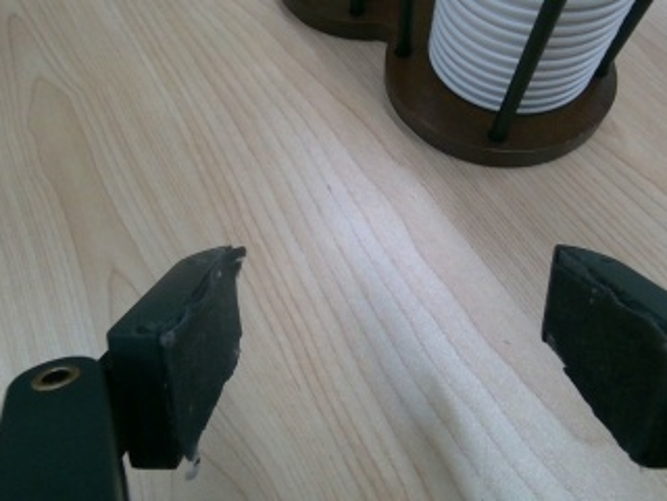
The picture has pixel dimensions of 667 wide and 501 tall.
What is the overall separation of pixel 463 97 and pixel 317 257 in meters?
0.097

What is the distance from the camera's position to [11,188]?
210mm

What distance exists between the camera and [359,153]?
0.206 meters

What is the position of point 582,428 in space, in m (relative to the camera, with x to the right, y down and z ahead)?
(0.085, 0.061, 0.149)

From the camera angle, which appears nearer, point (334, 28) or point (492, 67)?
point (492, 67)

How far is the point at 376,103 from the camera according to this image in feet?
0.717

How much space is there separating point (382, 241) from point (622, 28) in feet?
0.428

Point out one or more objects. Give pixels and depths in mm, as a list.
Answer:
- stacked cups (480, 55): 177 mm

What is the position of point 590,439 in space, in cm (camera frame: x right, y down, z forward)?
(8.7, 6.4, 14.7)

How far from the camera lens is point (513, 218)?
18.6cm

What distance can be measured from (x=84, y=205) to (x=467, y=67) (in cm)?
17.6

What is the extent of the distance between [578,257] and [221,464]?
12.9cm

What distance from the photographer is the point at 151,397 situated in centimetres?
6.6

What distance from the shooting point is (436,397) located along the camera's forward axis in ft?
0.515

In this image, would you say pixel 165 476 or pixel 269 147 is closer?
pixel 165 476

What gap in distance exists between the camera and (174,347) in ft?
0.217

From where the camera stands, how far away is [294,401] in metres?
0.160

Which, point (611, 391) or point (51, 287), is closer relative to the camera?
point (611, 391)
